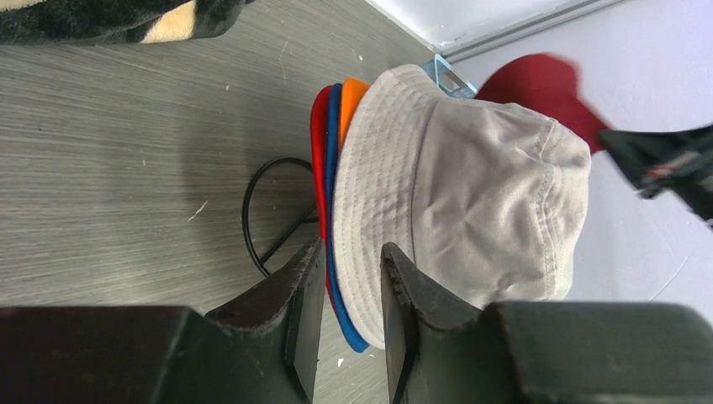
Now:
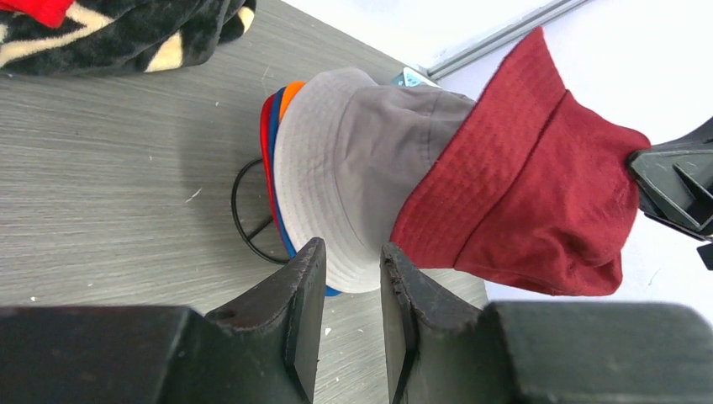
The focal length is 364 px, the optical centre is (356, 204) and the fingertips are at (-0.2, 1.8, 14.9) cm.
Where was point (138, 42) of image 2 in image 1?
[144, 9]
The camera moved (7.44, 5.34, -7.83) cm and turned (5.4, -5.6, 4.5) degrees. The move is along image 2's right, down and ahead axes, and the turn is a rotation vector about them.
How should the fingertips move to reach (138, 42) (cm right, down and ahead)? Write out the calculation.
In image 1: (144, 9)
Lens distortion: small
With the camera's turn undone = (144, 9) rotated by (-5.4, 5.6, -4.5) degrees = (185, 74)
Parallax in x = 185 - 138 = 47 px
Pixels from centre = 185 - 356 = -171 px
Depth = (focal length * move right - pixels from centre * move ahead) / parallax = (364 * 7.44 - (-171) * (-7.83)) / 47 = (2708.16 - 1338.93) / 47 = 1369.23 / 47 = 29.1 cm
Right of the camera: about -17.6 cm
Down from the camera: about -13.1 cm
Offset = (right, down, depth) - fingertips = (-17.6, -13.1, 29.1) - (-0.2, 1.8, 14.9) = (-17.4, -14.9, 14.2) cm
Between the fingers? no
